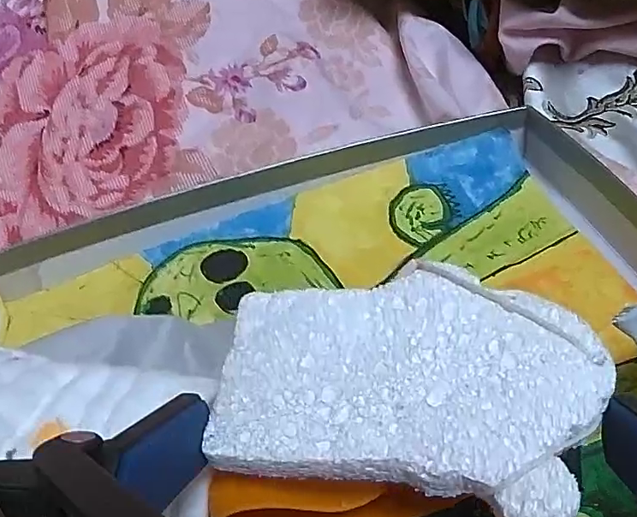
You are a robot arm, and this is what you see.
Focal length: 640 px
- Estimate the distance that separates the point at column 619, row 117 and the point at column 255, row 434. I need it in inches.
= 12.7
- Estimate depth: the point at column 344, row 504. I need it in inches.
= 5.5
- Which has more distance from the camera: the point at column 504, row 264 or the point at column 255, row 434?
= point at column 504, row 264
- So how far away from us is the point at column 473, row 73 in this picture? I need it in inches.
= 16.3
- Estimate the distance from the camera to the point at column 619, row 117. I need it in inches.
= 14.2
